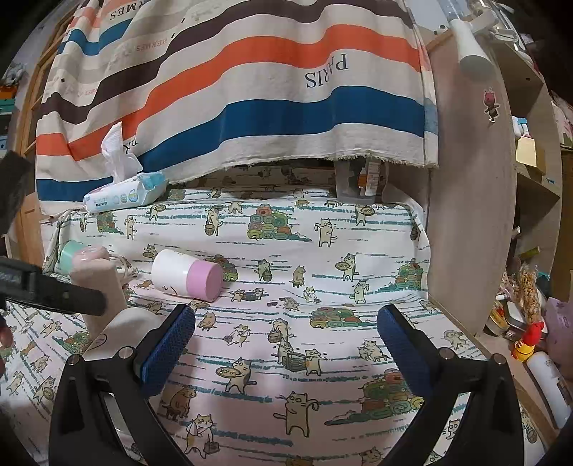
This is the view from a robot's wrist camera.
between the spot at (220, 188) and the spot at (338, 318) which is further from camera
spot at (220, 188)
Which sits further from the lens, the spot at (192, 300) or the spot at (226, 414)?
spot at (192, 300)
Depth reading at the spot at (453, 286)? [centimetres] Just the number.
28.3
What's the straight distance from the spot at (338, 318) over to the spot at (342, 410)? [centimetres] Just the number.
16.0
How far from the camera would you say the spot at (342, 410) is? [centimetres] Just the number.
15.5
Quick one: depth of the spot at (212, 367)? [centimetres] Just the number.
20.4
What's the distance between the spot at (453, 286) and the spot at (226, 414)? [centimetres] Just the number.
36.7
